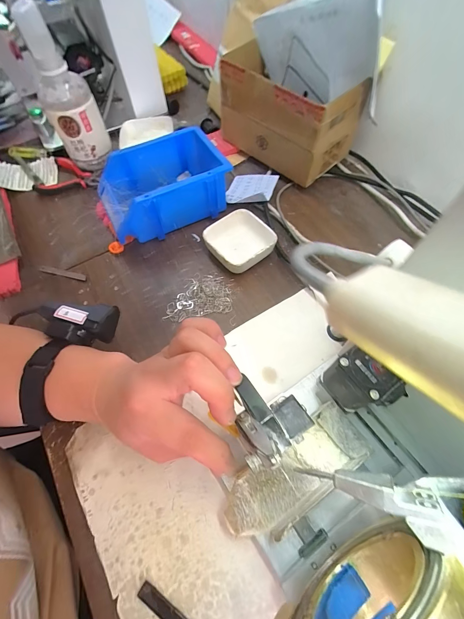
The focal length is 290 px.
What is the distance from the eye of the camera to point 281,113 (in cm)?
40.9

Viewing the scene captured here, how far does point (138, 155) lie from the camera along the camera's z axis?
427 mm

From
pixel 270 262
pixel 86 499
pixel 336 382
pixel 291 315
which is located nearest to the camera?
pixel 336 382

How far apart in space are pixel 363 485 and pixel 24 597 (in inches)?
12.21

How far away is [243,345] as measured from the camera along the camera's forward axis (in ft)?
1.134

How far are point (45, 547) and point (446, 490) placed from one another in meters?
0.361

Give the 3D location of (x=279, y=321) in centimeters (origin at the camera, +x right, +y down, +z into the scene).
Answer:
(6.0, 1.6, 36.4)

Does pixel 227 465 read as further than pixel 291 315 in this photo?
No

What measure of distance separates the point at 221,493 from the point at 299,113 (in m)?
0.469

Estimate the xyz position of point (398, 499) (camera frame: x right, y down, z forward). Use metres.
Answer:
(0.075, 0.085, 0.129)

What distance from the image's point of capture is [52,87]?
415mm

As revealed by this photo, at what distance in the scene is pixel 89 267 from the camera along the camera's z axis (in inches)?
16.39

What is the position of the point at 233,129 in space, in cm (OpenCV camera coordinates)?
(0.2, -31.4, 50.0)

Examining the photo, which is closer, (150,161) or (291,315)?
(291,315)

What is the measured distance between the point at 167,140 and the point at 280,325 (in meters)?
0.325

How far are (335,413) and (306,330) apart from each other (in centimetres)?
11.4

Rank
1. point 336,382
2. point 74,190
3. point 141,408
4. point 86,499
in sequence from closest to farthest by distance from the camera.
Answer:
point 141,408
point 336,382
point 86,499
point 74,190

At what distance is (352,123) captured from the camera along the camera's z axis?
0.434 meters

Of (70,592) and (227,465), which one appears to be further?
(70,592)

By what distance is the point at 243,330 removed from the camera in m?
0.357

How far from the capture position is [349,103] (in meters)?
0.394

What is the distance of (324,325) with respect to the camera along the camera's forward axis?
0.359m

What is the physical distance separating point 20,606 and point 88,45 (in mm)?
791
